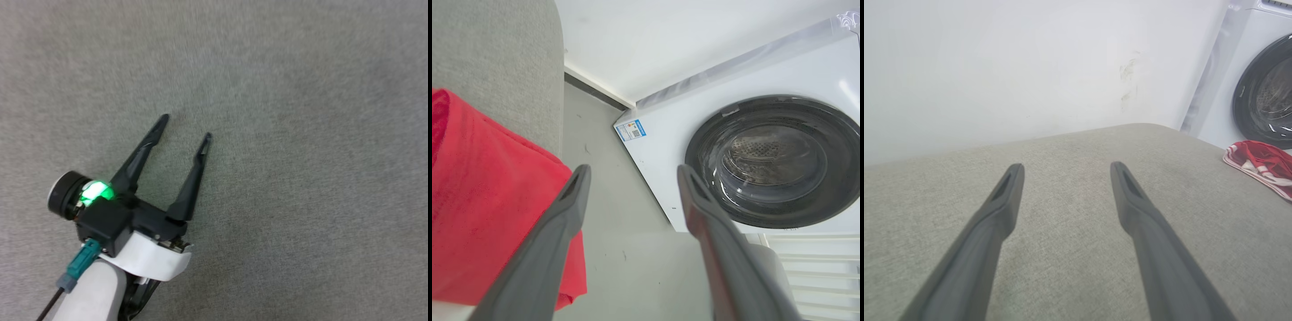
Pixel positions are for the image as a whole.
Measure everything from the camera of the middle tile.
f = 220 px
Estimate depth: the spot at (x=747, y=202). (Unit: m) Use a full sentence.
The estimated depth of the spot at (x=747, y=202) from the camera is 0.698 m.
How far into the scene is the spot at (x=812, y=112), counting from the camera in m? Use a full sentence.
Measured from the camera, the spot at (x=812, y=112) is 0.504 m away.
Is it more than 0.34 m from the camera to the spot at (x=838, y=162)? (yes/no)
Yes
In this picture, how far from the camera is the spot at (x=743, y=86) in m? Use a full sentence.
The camera is separated from the spot at (x=743, y=86) by 0.534 m.
